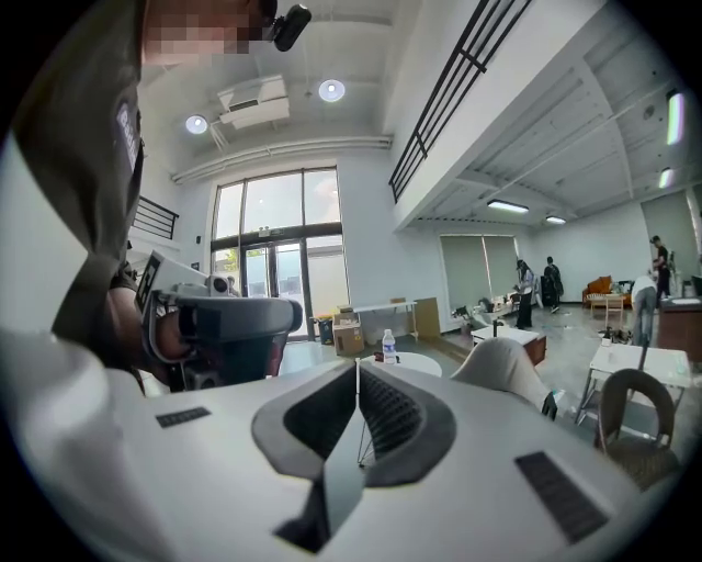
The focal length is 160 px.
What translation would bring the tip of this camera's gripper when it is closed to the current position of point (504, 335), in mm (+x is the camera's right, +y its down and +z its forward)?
(1446, 486, 1132)

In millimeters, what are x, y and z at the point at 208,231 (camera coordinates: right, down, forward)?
(-3881, -1292, 3459)

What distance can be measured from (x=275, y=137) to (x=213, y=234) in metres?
3.013

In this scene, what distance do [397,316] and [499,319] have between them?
2763 mm

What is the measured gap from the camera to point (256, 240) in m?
3.678

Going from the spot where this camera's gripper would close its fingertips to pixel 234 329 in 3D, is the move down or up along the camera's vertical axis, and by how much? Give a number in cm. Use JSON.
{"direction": "up", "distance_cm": 2.0}

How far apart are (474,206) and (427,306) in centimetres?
235.0

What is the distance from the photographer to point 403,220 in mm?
3151

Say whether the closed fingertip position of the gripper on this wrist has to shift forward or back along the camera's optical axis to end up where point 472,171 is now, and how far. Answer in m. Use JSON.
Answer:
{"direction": "forward", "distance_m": 1.727}

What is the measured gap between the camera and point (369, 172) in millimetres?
3759

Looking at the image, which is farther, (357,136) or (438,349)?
(357,136)

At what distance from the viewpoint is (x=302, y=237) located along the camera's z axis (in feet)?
12.451

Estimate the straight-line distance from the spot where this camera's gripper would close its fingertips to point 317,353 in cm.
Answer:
320.1

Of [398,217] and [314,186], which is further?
[314,186]

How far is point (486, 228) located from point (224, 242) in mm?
7380

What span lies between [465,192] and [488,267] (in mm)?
2719

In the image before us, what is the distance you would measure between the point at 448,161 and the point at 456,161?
0.153 meters

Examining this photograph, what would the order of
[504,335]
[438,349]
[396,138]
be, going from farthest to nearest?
[396,138] → [438,349] → [504,335]

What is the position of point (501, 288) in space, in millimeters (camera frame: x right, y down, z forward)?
(4434, 255, 4048)

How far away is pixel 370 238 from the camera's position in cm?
366.6

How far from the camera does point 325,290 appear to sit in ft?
12.385

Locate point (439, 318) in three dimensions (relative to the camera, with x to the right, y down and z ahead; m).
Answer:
(1.996, 0.931, 3.636)

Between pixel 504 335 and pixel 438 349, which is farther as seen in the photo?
pixel 438 349

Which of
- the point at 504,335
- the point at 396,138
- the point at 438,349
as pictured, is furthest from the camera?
the point at 396,138

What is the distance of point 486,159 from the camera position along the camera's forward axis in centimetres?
158.9

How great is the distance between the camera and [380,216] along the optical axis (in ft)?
12.175

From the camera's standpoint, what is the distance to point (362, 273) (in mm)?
3597
